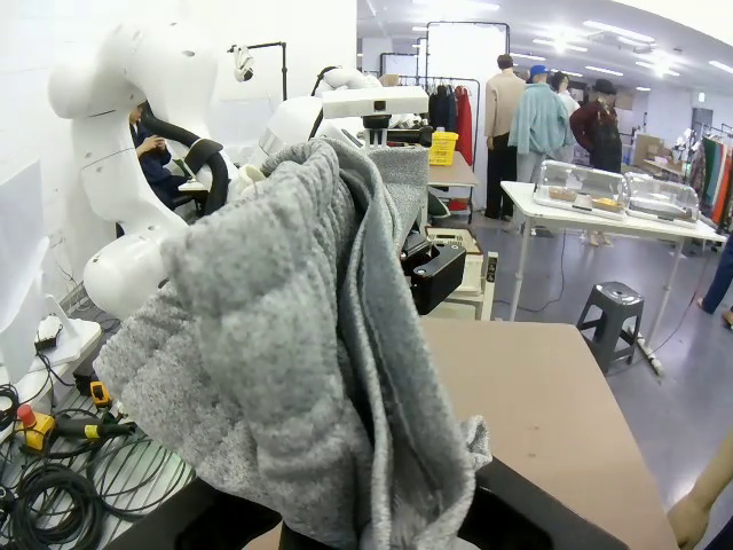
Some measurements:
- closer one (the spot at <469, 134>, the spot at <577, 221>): the spot at <577, 221>
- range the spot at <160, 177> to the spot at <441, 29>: 3.41m
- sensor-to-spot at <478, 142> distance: 4.25m
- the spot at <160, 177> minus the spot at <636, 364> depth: 0.46m
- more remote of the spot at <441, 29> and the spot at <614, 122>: the spot at <441, 29>
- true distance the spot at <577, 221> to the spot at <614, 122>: 2.59m
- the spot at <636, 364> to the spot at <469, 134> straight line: 2.76m
